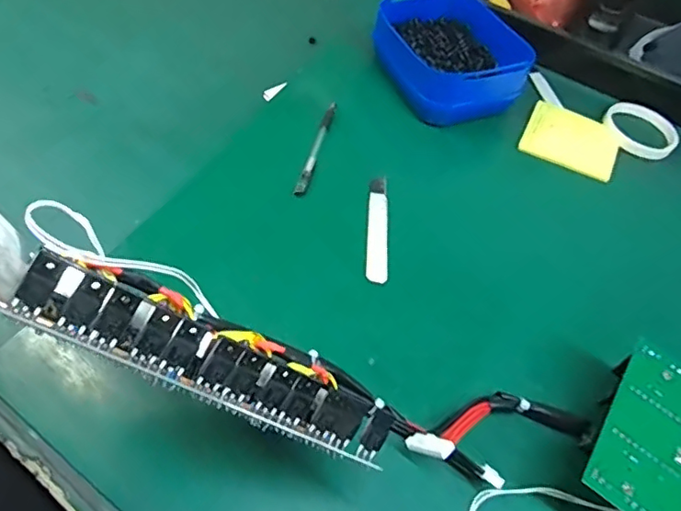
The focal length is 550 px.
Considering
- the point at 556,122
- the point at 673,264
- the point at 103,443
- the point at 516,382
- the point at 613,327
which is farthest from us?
the point at 556,122

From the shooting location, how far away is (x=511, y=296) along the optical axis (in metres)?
0.57

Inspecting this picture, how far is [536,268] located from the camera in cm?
60.7

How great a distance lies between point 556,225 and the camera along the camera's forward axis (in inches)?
25.42

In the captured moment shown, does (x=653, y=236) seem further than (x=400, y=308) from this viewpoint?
Yes

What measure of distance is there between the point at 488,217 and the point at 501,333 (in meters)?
0.16

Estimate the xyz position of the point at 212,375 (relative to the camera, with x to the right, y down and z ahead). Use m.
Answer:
(-0.070, 0.065, 0.298)

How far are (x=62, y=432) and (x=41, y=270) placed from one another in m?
0.26

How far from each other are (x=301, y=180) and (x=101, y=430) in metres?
0.32

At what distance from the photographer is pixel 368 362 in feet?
1.67

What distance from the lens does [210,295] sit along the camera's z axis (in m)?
0.53

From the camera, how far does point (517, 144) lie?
703mm

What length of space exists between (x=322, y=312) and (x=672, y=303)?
0.35 m

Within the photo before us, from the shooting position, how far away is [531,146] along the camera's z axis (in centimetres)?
70.1

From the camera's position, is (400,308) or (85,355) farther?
(400,308)

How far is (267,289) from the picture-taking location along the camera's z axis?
1.780ft

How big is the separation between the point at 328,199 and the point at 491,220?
0.618ft

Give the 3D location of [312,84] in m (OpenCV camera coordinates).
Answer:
(-0.039, -0.227, 0.716)

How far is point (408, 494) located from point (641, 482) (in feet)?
0.52

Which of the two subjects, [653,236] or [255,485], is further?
[653,236]

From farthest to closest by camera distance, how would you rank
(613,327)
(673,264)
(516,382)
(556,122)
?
(556,122) → (673,264) → (613,327) → (516,382)

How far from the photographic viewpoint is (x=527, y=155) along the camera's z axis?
696 millimetres

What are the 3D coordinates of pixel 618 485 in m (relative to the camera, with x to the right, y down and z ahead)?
(0.185, 0.154, 0.406)
